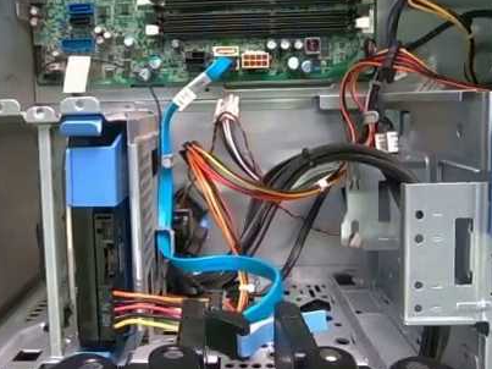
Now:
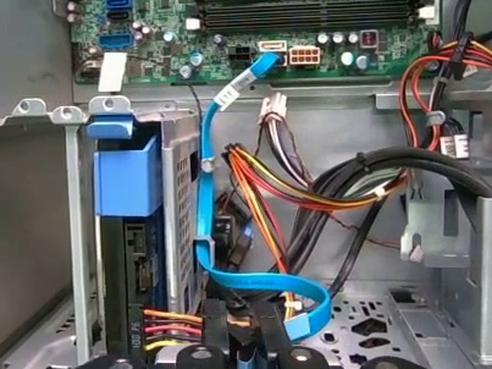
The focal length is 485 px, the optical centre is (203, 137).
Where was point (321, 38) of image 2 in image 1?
[270, 44]
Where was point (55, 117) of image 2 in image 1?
[28, 117]
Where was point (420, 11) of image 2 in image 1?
[357, 21]
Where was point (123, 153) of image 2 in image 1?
[93, 149]
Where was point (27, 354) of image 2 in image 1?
[0, 341]
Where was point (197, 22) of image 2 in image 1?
[155, 28]
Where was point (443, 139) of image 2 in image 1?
[377, 136]
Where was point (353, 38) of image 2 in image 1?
[298, 45]
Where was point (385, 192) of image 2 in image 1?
[327, 184]
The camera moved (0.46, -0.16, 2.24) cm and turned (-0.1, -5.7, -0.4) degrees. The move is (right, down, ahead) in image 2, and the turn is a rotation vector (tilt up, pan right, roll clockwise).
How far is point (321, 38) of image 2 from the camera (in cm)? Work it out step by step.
Same point in image 1: (270, 44)
Lens distortion: small
With the camera's turn undone = (270, 44) rotated by (0.1, 5.7, 0.4) degrees = (321, 42)
Parallax in y = 42 − 38 = 4 px, too small to triangulate
Depth by eye ≈ 30.1 cm
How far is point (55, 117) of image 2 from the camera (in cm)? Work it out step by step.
Same point in image 1: (28, 117)
Lens distortion: small
With the camera's turn undone = (28, 117) rotated by (0.1, 5.7, 0.4) degrees = (81, 116)
Parallax in x = 81 − 55 = 26 px
Pixels from centre = 81 − 203 = -122 px
Depth = (focal length × move right − pixels from centre × move ahead) / parallax = (485 × 0.46 − (-122) × 2.24) / 26 = (223.1 − (-273.28)) / 26 = 496.38 / 26 = 19.1 cm
